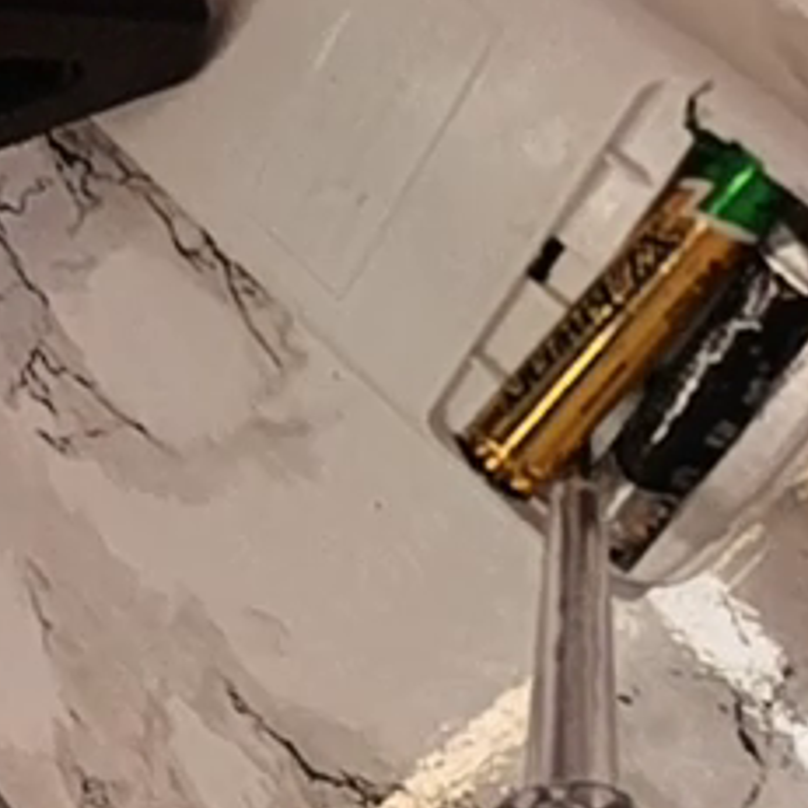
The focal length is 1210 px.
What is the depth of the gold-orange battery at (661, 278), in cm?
12.7
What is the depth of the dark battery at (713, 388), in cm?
12.3
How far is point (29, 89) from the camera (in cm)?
13.1
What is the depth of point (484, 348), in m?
0.130
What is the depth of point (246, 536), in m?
0.166
